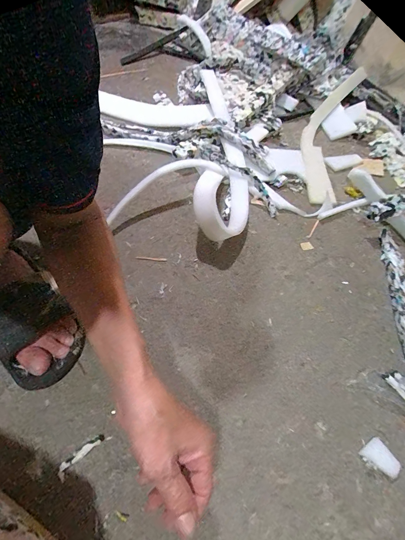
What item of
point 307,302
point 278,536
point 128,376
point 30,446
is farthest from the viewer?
point 307,302

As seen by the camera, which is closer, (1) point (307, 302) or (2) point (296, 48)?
(1) point (307, 302)

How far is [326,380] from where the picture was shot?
410 millimetres

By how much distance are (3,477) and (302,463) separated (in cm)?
35.3

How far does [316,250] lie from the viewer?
546 millimetres

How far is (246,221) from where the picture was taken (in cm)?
55.7

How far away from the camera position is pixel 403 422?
38.1 cm

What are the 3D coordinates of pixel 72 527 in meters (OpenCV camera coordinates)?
(-0.141, 0.278, 0.311)

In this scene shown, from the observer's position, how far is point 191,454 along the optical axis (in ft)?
0.843

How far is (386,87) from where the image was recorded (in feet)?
2.395

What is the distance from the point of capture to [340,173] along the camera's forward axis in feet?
2.180

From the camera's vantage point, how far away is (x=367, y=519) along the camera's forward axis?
0.327 metres

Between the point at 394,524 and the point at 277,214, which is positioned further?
the point at 277,214

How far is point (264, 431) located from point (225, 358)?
10.6 centimetres

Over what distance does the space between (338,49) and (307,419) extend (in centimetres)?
97.6

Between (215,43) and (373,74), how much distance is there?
549 millimetres

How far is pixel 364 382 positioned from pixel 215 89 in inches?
28.20

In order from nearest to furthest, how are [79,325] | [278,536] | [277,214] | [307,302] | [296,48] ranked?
1. [278,536]
2. [79,325]
3. [307,302]
4. [277,214]
5. [296,48]

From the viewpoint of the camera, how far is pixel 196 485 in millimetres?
262

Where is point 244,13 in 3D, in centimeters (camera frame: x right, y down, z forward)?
(13.3, -82.0, 92.1)

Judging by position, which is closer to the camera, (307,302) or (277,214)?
(307,302)

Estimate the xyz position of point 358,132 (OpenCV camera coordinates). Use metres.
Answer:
(0.409, -0.360, 0.754)

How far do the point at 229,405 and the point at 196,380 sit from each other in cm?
5.5
